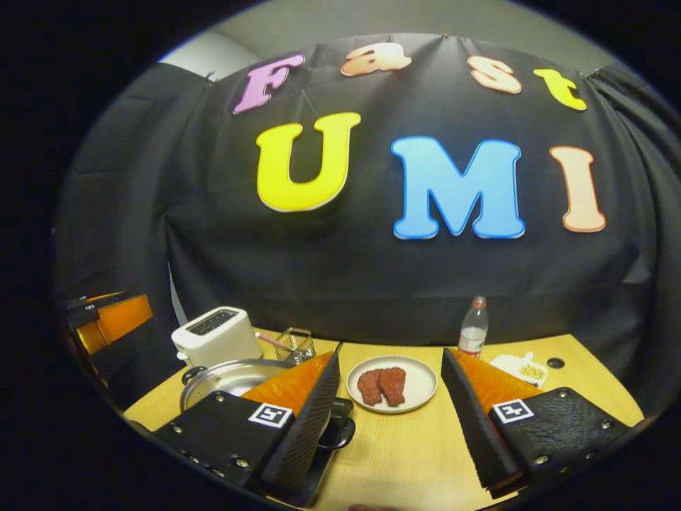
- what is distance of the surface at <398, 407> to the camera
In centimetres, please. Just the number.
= 36.0
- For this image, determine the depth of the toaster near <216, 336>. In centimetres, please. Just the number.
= 41.4
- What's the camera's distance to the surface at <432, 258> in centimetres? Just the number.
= 55.3
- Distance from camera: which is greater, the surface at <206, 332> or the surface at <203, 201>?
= surface at <203, 201>
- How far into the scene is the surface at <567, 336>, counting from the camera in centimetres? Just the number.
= 39.9
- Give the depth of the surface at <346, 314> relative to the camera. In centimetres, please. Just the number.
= 65.0
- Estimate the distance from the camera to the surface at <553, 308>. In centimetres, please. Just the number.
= 43.3
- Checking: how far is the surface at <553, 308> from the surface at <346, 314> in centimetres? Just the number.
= 64.3
